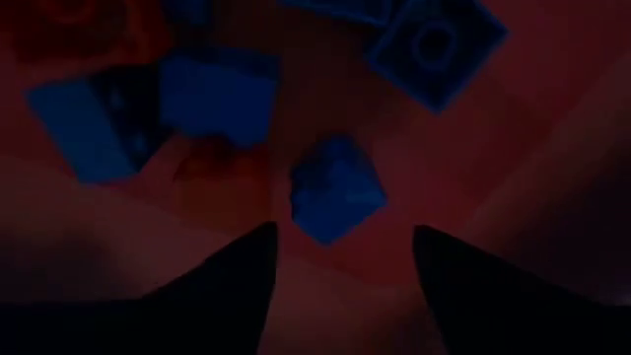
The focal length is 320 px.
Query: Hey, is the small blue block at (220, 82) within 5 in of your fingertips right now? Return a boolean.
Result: True
